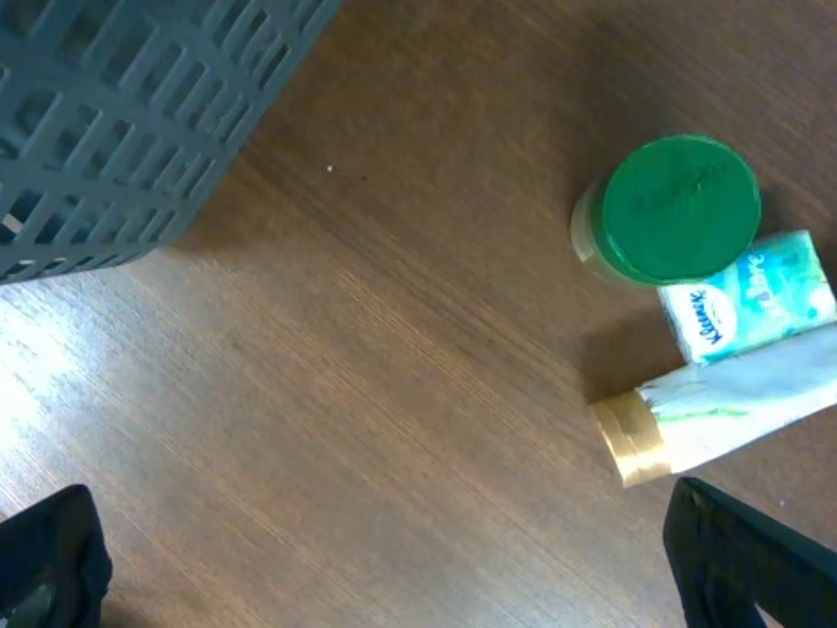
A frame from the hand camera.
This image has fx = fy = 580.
Prompt: If the gripper was sweeping leftward in the camera view to line up with the green-lidded jar and stopped now, which describes its error, overshot or stopped short?
Response: overshot

Prompt: With y measured upward from the image's bottom edge, which of the tube or the teal pouch comes first when sorting by y descending?
Response: the teal pouch

Prompt: If the robot collected items in top-down order as shown in the photo, which of the green-lidded jar or the tube would be collected later?
Response: the tube

Prompt: Does moving the teal pouch to the image centre require increasing its x-coordinate?
Response: no

Prompt: Where would you grab the teal pouch, its left or right side, to pull it in toward the middle of the image?
Response: left

Prompt: Splitting the image down the middle, would the left piece hold more or less of the green-lidded jar than the right piece?
Response: less

